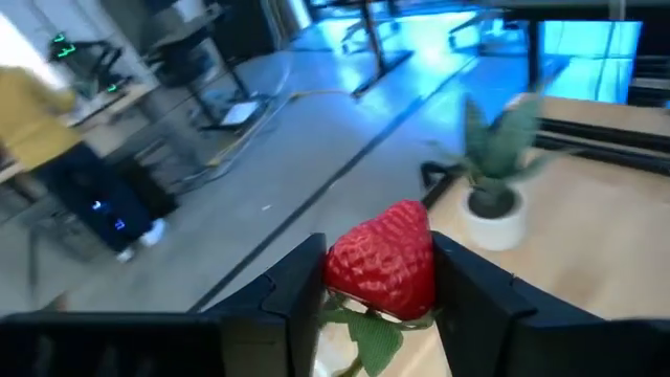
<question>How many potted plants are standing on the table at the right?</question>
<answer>There is one potted plant on the table.</answer>
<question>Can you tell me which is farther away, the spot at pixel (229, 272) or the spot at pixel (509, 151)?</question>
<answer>the spot at pixel (229, 272)</answer>
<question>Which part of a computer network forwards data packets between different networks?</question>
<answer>A router</answer>
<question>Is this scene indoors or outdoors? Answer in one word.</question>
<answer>Indoors</answer>
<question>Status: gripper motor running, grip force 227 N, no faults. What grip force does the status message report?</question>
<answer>227 N</answer>
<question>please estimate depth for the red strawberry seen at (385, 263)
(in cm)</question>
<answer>9cm</answer>
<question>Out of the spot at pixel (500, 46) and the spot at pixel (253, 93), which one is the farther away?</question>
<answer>the spot at pixel (253, 93)</answer>
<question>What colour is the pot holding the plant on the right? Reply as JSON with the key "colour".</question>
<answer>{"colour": "white"}</answer>
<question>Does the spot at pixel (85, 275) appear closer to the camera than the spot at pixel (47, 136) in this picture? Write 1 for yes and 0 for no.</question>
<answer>0</answer>
